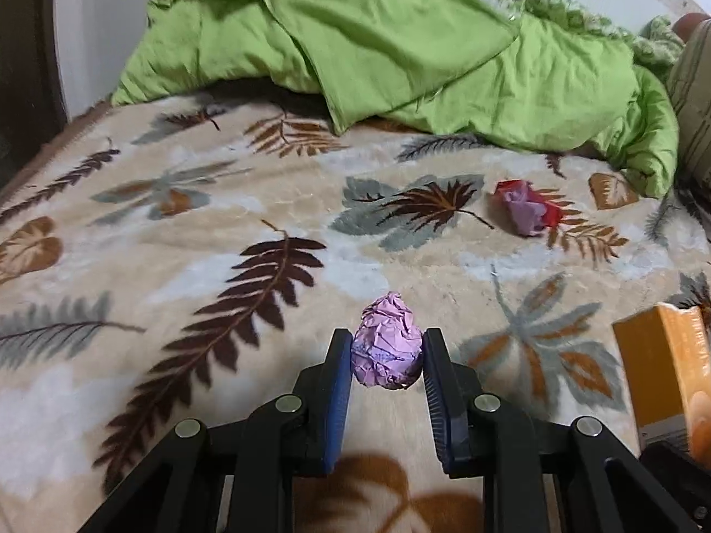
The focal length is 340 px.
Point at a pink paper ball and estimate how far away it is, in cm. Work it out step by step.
Pixel: (387, 350)
Edges: (352, 340), (421, 340)
Size in the image = 421 - 352 = 69 px
Real size ≈ 2.4 cm
Distance = focal length * real size / size in the image = 340 * 2.4 / 69 = 11.8 cm
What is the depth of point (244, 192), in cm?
29.2
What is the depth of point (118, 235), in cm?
22.6
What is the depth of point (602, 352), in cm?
21.7
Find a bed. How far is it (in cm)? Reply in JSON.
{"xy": [114, 270], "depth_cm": 19.9}
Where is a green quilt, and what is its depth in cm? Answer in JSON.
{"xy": [389, 39], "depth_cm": 37.5}
